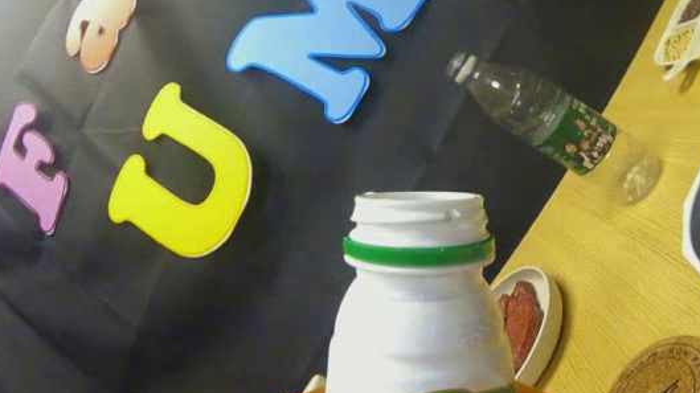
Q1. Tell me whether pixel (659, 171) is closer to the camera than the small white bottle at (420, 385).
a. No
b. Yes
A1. a. No

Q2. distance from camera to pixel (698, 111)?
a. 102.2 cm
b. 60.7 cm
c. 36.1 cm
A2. c. 36.1 cm

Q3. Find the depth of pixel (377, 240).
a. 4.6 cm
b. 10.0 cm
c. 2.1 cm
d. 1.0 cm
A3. b. 10.0 cm

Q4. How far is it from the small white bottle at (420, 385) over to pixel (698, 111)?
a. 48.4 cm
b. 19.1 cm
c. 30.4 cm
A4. a. 48.4 cm

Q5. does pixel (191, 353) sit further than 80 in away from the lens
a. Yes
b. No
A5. b. No

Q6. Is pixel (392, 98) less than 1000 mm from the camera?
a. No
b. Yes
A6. b. Yes

